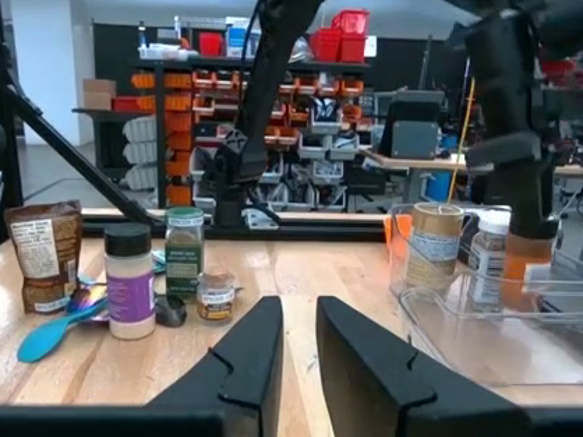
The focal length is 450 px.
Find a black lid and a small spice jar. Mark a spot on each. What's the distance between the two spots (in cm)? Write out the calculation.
Black lid: pixel (127, 238), depth: about 41.8 cm
Small spice jar: pixel (216, 289), depth: about 47.2 cm
Gap across the image: about 9.5 cm
Depth gap = 47.2 - 41.8 = 5.4 cm
Straight-line distance = sqrt(gap across the image^2 + depth gap^2) = sqrt(9.5^2 + 5.4^2) = 10.9 cm
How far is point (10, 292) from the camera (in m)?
0.537
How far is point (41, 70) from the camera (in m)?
4.375
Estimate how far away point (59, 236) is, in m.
0.476
